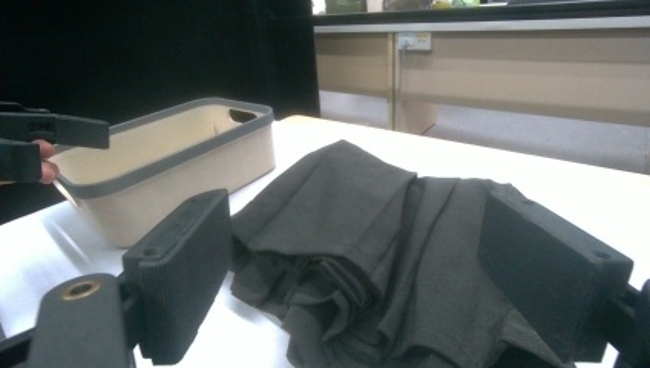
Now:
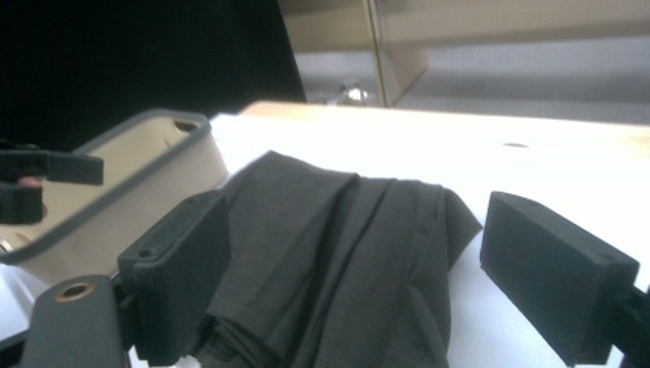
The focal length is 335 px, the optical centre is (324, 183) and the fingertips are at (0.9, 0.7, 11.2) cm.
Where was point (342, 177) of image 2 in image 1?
[407, 173]
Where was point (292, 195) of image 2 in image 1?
[370, 174]
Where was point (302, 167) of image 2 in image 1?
[374, 157]
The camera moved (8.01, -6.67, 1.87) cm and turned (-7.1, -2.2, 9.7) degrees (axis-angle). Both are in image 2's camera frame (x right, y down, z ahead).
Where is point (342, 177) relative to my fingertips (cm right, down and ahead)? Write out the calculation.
In image 1: (407, 173)
Lens distortion: small
Without the rotation = (407, 173) rotated by (7.1, 2.2, -9.7) degrees = (416, 116)
Parallax in x = 416 − 342 = 74 px
Pixels from centre = 416 − 324 = 92 px
Depth = (focal length × move right − pixels from centre × move ahead) / parallax = (335 × 8.01 − 92 × 1.87) / 74 = (2683.35 − 172.04) / 74 = 2511.31 / 74 = 33.9 cm
Right of the camera = (x − centre x) × depth / focal length = (342 − 324) × 33.9 / 335 = 1.8 cm
Down from the camera = (y − centre y) × depth / focal length = (177 − 183) × 33.9 / 335 = -0.6 cm
From the fingertips = (right, down, depth) − fingertips = (1.8, -0.6, 33.9) − (0.9, 0.7, 11.2) = (0.9, -1.3, 22.7) cm
Between the fingers? no
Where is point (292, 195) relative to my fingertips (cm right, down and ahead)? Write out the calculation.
In image 1: (370, 174)
Lens distortion: small
Without the rotation = (370, 174) rotated by (7.1, 2.2, -9.7) degrees = (378, 123)
Parallax in x = 378 − 292 = 86 px
Pixels from centre = 378 − 324 = 54 px
Depth = (focal length × move right − pixels from centre × move ahead) / parallax = (335 × 8.01 − 54 × 1.87) / 86 = (2683.35 − 100.98) / 86 = 2582.37 / 86 = 30.0 cm
Right of the camera = (x − centre x) × depth / focal length = (292 − 324) × 30.0 / 335 = -2.9 cm
Down from the camera = (y − centre y) × depth / focal length = (195 − 183) × 30.0 / 335 = 1.1 cm
From the fingertips = (right, down, depth) − fingertips = (-2.9, 1.1, 30.0) − (0.9, 0.7, 11.2) = (-3.8, 0.4, 18.8) cm
Between the fingers? no
